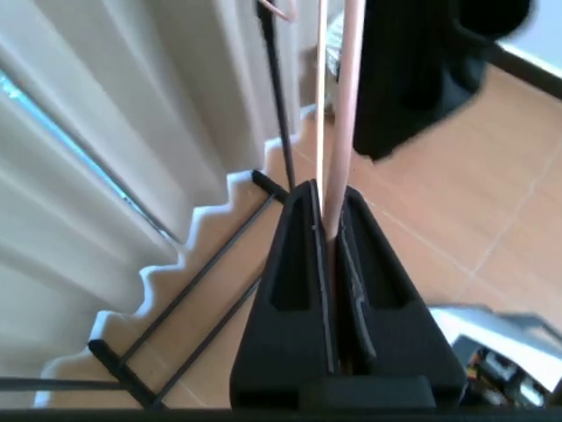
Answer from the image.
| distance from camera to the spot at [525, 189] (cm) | 130 |
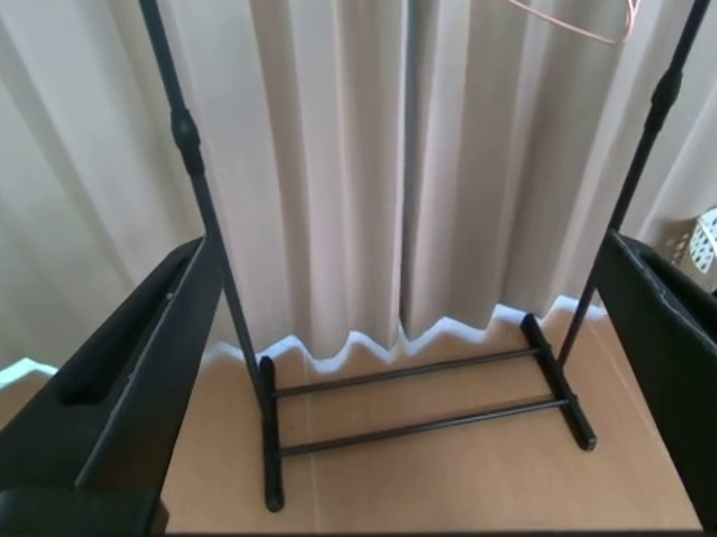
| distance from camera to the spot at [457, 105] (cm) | 100 |
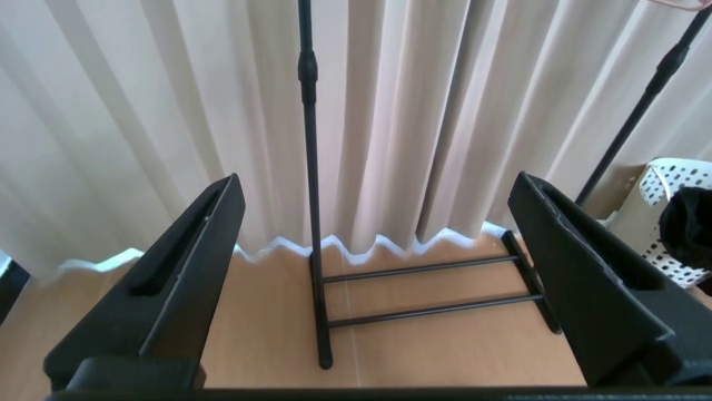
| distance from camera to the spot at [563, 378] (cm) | 108 |
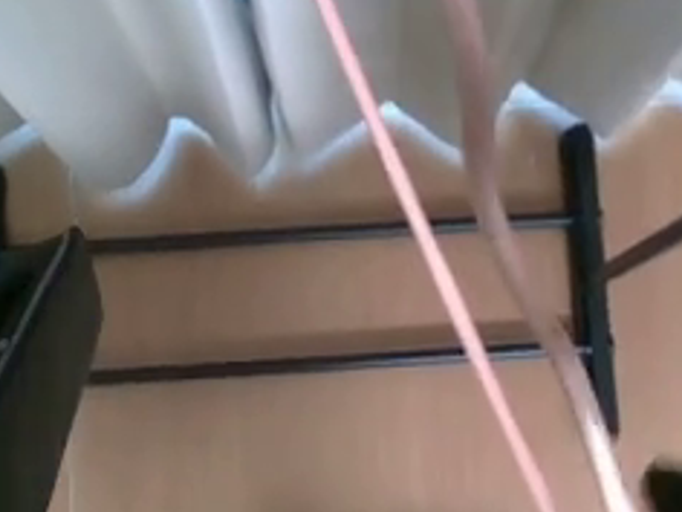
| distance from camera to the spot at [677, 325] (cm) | 120 |
